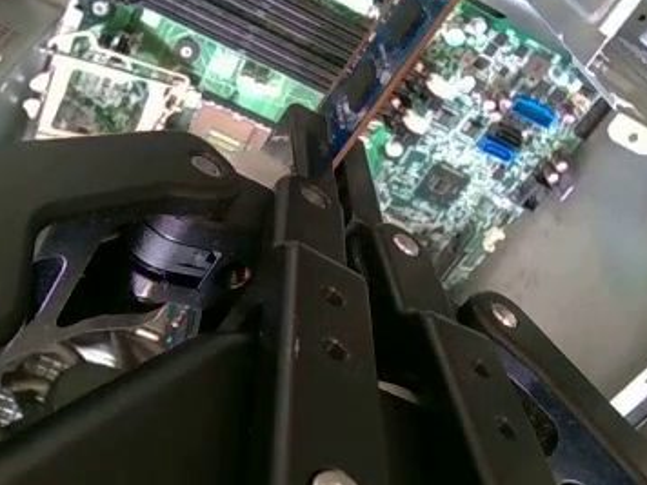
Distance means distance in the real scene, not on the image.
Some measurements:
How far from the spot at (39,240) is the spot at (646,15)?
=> 33.6cm
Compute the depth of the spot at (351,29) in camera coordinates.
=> 32.0cm
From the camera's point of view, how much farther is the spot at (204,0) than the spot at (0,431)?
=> 24.4cm
